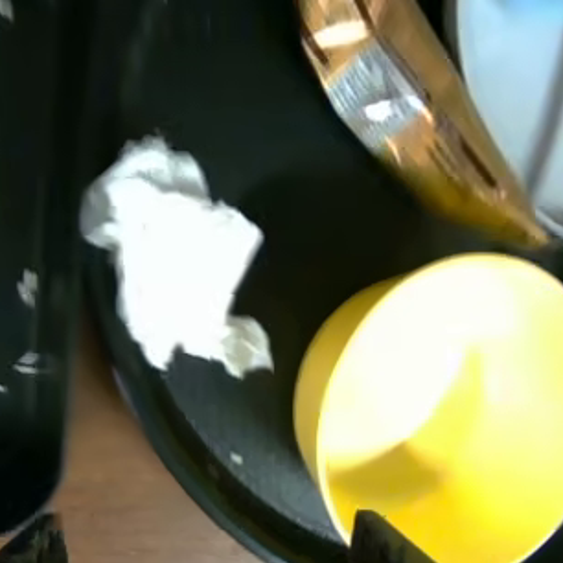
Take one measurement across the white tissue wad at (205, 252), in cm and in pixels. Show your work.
Actual span ~ 4.9 cm
Opposite edges: (119, 292), (258, 229)
Span in pixels = sqrt((258 - 119)**2 + (292 - 229)**2) = 153 px
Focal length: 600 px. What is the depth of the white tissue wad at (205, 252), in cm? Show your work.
Depth = focal length * actual span / span in pixels = 600 * 4.9 / 153 = 19.2 cm
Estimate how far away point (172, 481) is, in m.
0.236
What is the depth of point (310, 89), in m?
0.224
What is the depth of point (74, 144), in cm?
19.1
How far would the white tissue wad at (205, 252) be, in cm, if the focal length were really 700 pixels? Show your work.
Depth = focal length * actual span / span in pixels = 700 * 4.9 / 153 = 22.4 cm
